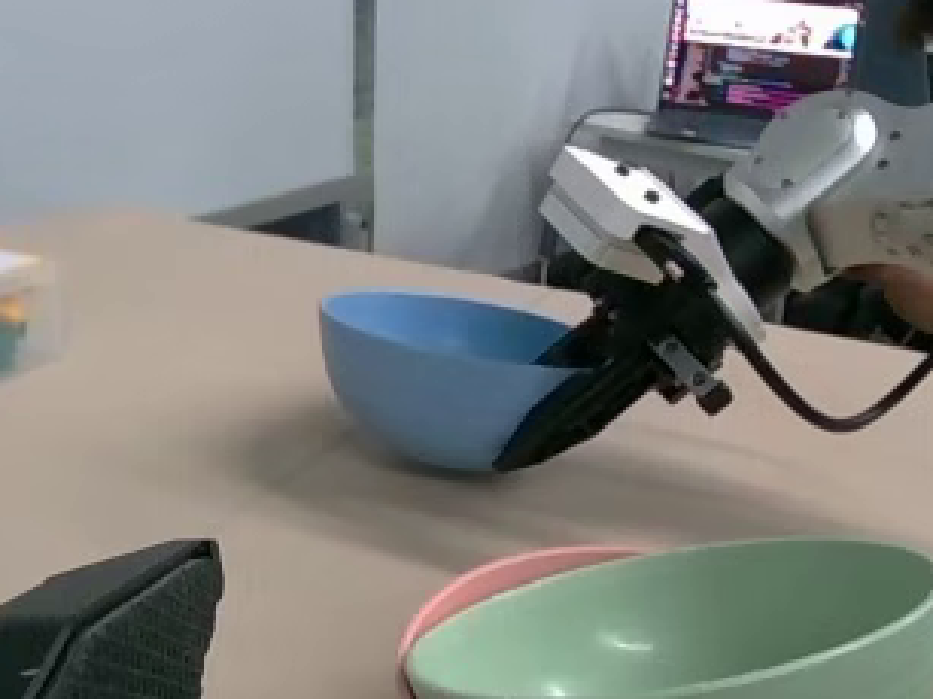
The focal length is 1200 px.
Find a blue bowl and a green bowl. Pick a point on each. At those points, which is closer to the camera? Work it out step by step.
Blue bowl: pixel (433, 375), depth: about 46.4 cm
Green bowl: pixel (721, 694), depth: about 23.1 cm
Depths: 23.1 < 46.4
Closer to the camera: green bowl
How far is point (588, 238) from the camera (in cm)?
44.9
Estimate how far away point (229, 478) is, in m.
0.502
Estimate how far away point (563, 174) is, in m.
0.448
